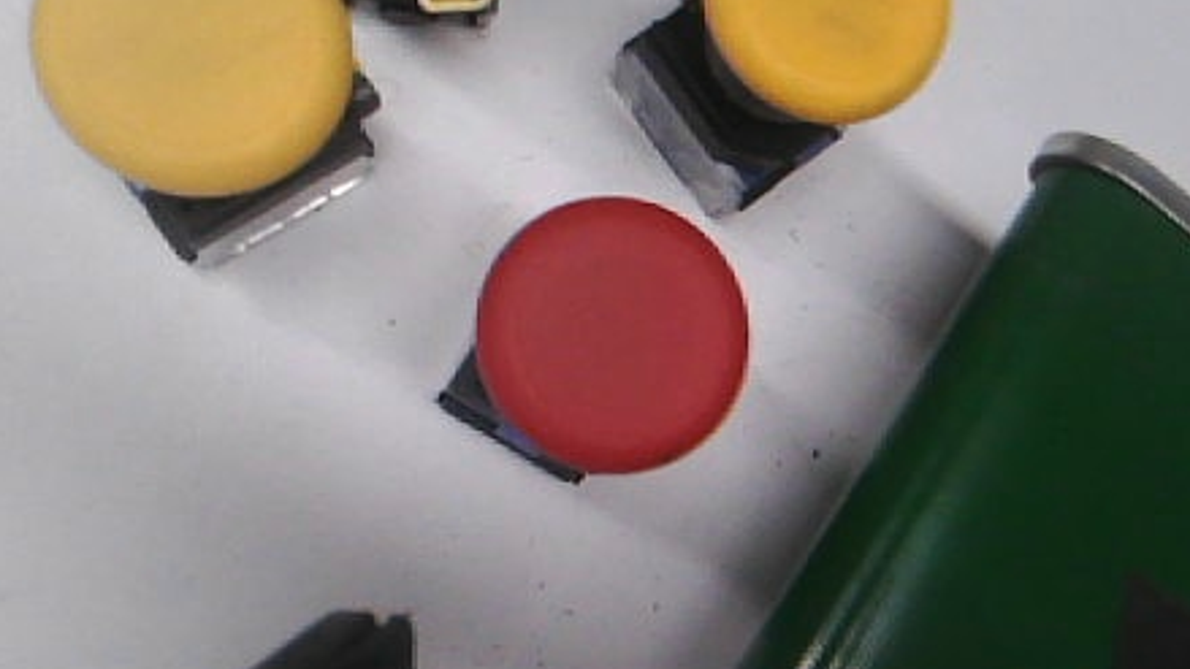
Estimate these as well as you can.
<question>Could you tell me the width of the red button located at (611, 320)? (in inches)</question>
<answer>approx. 1.5 in</answer>
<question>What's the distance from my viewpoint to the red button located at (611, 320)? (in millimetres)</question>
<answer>approx. 184 mm</answer>
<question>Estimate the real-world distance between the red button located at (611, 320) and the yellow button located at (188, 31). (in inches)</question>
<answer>approx. 2.5 in</answer>
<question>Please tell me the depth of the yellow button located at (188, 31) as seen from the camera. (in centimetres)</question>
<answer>approx. 17.0 cm</answer>
